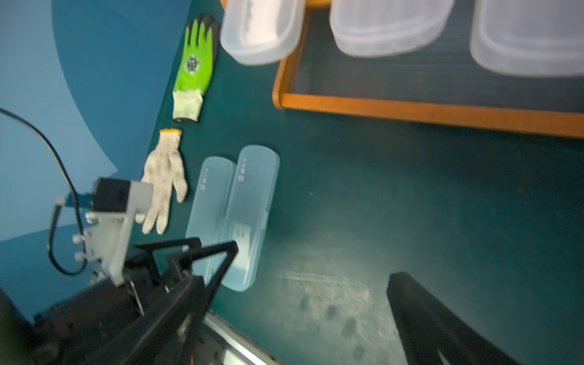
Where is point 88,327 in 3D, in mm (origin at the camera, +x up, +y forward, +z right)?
(-113, 165, -163)

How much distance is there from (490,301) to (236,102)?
454 millimetres

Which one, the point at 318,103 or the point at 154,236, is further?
the point at 154,236

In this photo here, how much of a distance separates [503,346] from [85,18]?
77.2 centimetres

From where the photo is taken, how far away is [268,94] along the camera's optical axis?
0.38m

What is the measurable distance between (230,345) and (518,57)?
428 millimetres

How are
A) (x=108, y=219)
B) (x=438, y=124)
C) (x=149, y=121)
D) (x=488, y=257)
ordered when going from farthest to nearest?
(x=149, y=121)
(x=438, y=124)
(x=488, y=257)
(x=108, y=219)

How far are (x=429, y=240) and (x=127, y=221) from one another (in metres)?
0.33

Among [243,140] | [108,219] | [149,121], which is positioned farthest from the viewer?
[149,121]

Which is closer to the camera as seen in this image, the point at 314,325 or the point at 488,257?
the point at 488,257

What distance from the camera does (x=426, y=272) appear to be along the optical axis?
0.798 ft

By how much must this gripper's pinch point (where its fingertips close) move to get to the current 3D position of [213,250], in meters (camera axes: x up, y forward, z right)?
(-0.021, 0.124, -0.087)

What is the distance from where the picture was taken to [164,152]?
44.7 cm

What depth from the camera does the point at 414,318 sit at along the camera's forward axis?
8.1 centimetres

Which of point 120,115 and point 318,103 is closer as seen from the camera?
point 318,103

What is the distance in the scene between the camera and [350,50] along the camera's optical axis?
15.1 centimetres

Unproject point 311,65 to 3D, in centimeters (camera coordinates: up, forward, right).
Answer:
(17.5, 34.5, 3.4)

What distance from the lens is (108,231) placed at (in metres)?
0.20

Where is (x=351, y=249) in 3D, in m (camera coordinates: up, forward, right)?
(-0.091, 0.278, 0.083)

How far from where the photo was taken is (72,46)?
38.0cm

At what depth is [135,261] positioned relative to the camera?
19.8 centimetres

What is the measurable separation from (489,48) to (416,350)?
0.15m

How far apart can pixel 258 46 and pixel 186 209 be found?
33.8cm

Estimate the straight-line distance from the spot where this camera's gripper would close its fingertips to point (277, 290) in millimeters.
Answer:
240

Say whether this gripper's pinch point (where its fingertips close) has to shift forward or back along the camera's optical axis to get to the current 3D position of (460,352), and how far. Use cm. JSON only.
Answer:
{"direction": "back", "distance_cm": 3.3}

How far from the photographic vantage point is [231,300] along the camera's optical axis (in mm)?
335

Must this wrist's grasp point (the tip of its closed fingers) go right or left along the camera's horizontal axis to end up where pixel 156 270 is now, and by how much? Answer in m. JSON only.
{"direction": "left", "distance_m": 0.136}
